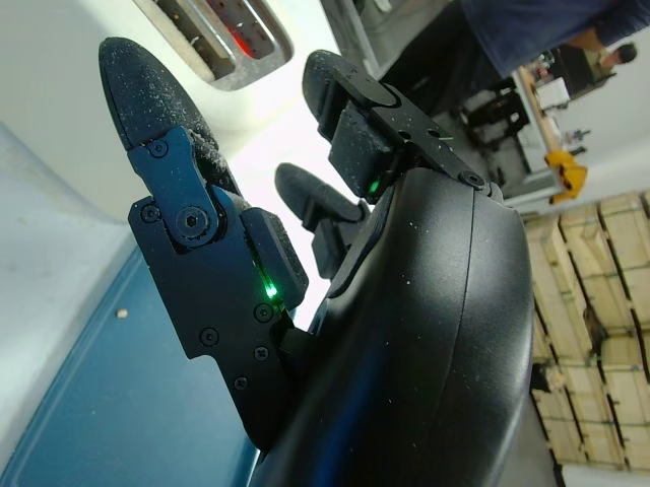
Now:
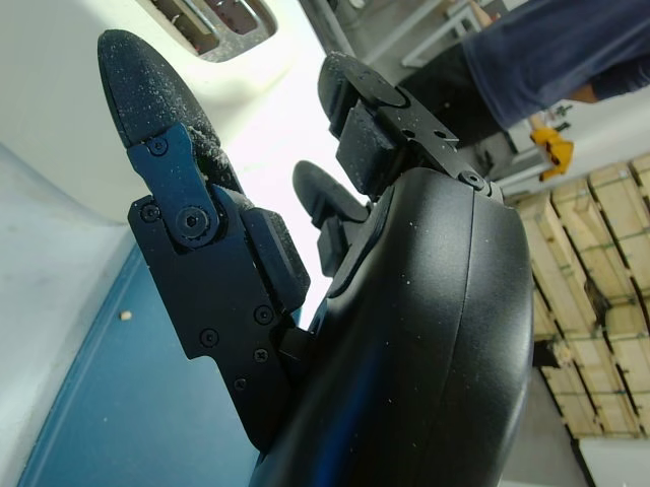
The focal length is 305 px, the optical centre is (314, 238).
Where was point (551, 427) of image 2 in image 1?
[536, 451]
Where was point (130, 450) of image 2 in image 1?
[114, 444]
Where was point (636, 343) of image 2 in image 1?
[629, 375]
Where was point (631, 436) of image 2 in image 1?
[614, 468]
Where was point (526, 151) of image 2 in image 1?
[539, 172]
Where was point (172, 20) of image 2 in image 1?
[191, 42]
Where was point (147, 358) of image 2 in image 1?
[139, 356]
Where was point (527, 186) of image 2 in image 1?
[536, 207]
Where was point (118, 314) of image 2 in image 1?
[114, 311]
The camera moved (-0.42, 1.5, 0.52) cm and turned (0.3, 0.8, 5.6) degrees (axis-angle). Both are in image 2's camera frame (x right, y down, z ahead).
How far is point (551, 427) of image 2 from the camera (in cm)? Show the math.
Same point in image 1: (536, 451)
Lens distortion: small
Without the rotation = (536, 451) rotated by (-0.3, -0.8, -5.6) degrees = (550, 429)
Parallax in y = 429 - 427 = 2 px, too small to triangulate
Depth ~ 228.6 cm
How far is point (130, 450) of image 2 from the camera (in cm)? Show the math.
Same point in image 1: (114, 444)
Lens distortion: small
Without the rotation = (114, 444) rotated by (-0.3, -0.8, -5.6) degrees = (129, 467)
Parallax in y = 467 - 450 = 17 px
Pixels from centre = 467 - 238 = 229 px
Depth = (focal length * move down - pixels from centre * move ahead) / parallax = (305 * 1.5 - 229 * 0.52) / 17 = (457.5 - 119.08) / 17 = 338.42 / 17 = 19.9 cm
